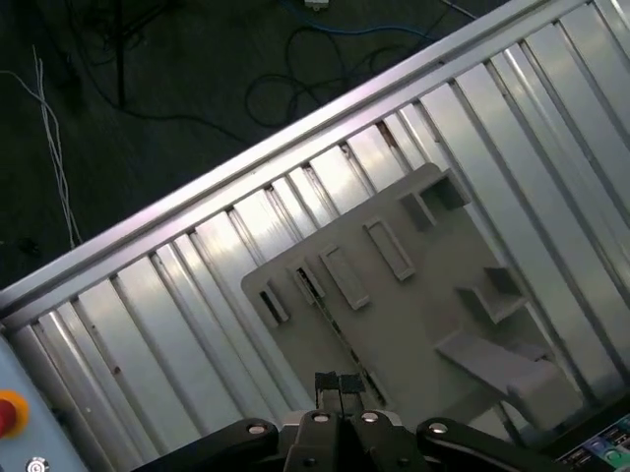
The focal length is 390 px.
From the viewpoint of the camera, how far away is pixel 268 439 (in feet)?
0.351

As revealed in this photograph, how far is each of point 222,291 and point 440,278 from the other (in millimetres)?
196

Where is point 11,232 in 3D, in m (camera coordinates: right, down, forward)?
(-0.915, -0.025, 1.160)

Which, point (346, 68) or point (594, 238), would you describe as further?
point (346, 68)

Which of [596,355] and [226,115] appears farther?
[226,115]

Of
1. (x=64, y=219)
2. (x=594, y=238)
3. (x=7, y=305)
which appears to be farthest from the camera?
(x=64, y=219)

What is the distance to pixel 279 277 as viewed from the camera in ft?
1.124

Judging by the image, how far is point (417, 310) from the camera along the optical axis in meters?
0.346

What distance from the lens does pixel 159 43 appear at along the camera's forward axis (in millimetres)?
1191

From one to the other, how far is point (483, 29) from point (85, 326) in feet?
1.513

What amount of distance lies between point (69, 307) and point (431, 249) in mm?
328

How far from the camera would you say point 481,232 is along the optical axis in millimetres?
360

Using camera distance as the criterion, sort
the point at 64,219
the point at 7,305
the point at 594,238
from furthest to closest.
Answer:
the point at 64,219, the point at 594,238, the point at 7,305

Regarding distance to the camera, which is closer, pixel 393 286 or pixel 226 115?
pixel 393 286

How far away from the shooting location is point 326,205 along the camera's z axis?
359 millimetres

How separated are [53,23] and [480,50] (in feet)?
4.444

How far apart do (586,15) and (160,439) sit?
0.559 m

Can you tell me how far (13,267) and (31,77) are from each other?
0.584 m

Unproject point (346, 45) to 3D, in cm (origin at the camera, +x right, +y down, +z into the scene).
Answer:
(9.7, -61.0, 120.9)

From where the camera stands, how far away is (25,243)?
45.10 inches

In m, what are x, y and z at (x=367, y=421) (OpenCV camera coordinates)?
(0.016, 0.054, 0.116)

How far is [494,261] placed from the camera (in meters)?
0.351

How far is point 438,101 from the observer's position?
36.2cm
